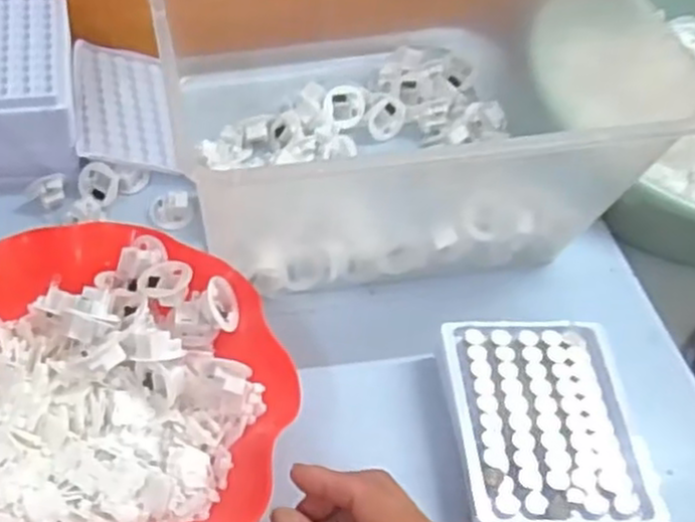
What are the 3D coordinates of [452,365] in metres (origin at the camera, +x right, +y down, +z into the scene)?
(0.058, 0.065, 0.472)

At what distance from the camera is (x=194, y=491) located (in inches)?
15.08

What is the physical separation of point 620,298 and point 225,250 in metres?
0.263

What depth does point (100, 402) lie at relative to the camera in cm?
40.6

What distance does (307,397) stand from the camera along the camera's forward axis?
0.484 m

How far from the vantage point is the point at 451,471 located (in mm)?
459

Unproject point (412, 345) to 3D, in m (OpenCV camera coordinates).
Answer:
(0.039, 0.058, 0.514)

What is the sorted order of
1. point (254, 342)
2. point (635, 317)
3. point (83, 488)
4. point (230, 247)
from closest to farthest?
1. point (83, 488)
2. point (254, 342)
3. point (230, 247)
4. point (635, 317)

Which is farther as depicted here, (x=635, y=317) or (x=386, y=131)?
(x=386, y=131)

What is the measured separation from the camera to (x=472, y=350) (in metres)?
0.481

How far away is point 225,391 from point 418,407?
0.433 ft

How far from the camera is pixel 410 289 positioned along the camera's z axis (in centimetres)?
54.5

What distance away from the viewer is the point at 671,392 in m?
0.516

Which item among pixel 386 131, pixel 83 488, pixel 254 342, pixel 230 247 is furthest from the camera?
pixel 386 131

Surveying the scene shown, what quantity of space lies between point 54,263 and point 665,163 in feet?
1.435

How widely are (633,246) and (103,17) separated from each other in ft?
1.484

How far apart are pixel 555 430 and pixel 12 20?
0.466 m

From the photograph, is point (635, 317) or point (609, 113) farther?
point (609, 113)

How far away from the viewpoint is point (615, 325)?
539mm

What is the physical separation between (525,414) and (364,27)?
385mm

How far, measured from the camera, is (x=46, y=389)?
39.1 cm

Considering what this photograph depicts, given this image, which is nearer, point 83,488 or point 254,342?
point 83,488

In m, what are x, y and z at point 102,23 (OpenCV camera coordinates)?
(-0.208, -0.199, 0.626)
